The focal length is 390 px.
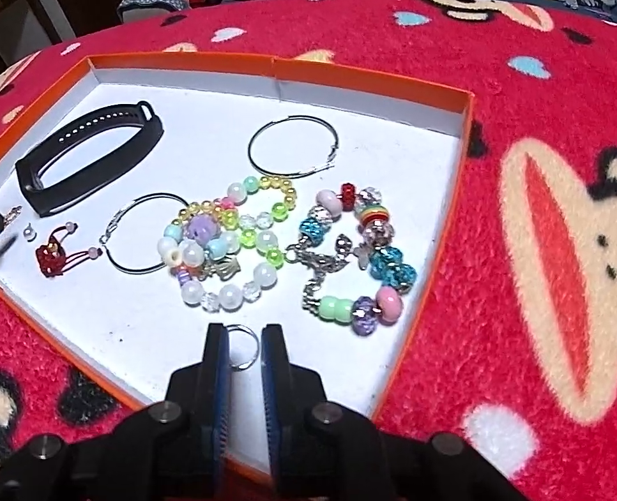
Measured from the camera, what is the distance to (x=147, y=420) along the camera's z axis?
74mm

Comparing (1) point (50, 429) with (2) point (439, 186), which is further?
(2) point (439, 186)

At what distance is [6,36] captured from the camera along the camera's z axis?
6.150ft

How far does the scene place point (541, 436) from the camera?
0.371 feet

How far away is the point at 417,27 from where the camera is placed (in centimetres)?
27.6

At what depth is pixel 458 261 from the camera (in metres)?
0.159

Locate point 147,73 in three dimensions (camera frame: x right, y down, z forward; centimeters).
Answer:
(-12.0, -13.7, 26.0)

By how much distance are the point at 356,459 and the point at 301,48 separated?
0.929ft

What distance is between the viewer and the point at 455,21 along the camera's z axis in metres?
0.278

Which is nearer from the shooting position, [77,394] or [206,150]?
[77,394]

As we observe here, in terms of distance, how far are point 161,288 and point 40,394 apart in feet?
0.258

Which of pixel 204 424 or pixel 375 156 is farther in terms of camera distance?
pixel 375 156

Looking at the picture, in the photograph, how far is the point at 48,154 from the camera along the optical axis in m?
0.224

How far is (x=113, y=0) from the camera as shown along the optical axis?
1.856 meters

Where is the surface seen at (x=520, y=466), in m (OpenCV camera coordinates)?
(0.078, 0.075, 0.109)

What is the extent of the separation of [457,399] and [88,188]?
0.218 metres

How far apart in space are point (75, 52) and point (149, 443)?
50.4 centimetres
